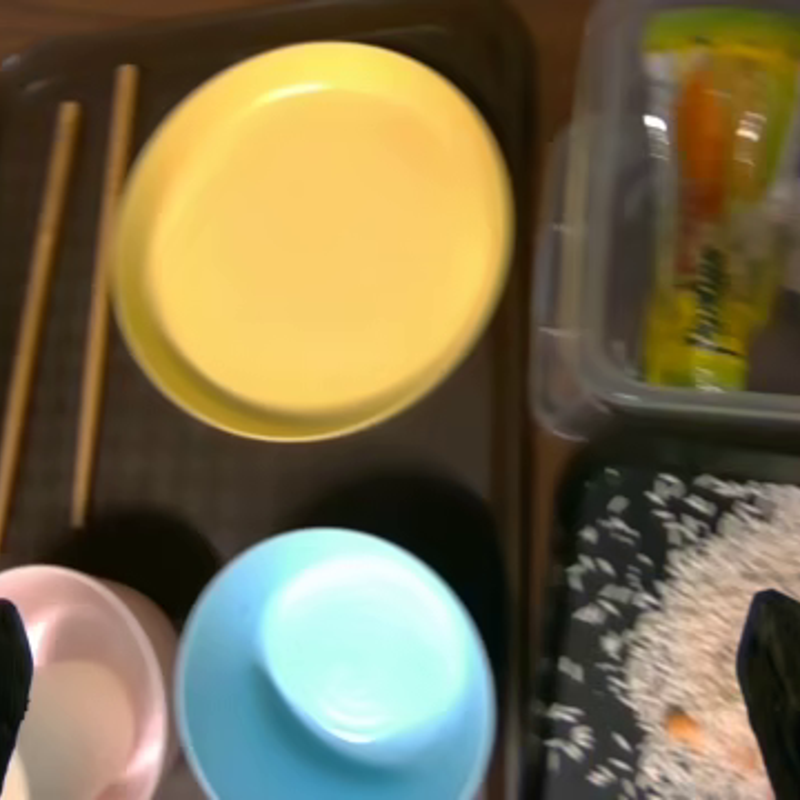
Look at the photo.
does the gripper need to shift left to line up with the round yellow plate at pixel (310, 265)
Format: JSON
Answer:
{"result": true}
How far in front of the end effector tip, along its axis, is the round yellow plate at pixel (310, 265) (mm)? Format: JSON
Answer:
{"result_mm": 257}
